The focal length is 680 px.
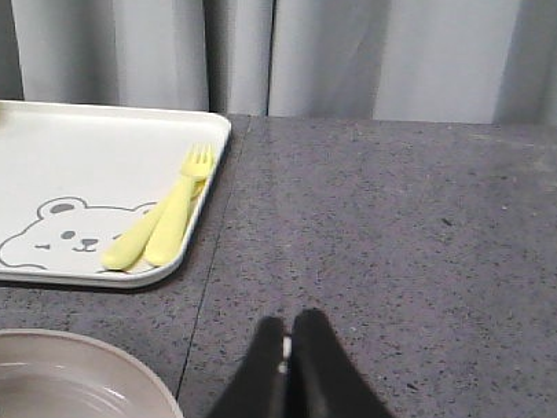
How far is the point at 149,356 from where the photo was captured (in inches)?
15.20

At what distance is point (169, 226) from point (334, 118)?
10.52 inches

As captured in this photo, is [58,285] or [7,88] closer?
[58,285]

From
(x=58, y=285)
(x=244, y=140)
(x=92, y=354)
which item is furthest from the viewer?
(x=244, y=140)

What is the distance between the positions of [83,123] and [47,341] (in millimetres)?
332

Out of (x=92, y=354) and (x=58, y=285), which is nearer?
(x=92, y=354)

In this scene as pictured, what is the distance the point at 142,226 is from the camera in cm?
48.2

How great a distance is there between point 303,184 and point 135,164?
144 millimetres

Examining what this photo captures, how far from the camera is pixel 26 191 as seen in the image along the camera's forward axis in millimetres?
533

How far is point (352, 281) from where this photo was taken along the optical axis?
0.447 metres

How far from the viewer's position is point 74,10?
2.206ft

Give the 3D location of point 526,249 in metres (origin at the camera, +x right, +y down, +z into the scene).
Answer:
(0.177, 0.029, 0.485)

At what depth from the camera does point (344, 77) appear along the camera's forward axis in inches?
27.01

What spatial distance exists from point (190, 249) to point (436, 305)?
0.561ft

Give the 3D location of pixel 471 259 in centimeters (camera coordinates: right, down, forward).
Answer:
(13.4, 3.5, 47.3)

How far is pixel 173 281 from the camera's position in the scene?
0.445 metres

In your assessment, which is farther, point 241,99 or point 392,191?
point 241,99

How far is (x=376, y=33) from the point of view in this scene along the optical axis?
66.4 cm

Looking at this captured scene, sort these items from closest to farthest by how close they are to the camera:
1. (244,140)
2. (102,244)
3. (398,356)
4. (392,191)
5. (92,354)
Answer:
(92,354)
(398,356)
(102,244)
(392,191)
(244,140)

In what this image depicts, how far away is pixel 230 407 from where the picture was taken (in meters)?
0.084

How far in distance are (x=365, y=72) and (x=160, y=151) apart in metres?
0.229

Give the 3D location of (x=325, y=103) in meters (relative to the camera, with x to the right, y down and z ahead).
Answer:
(0.048, -0.109, 0.693)

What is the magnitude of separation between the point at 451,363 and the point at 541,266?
127 mm
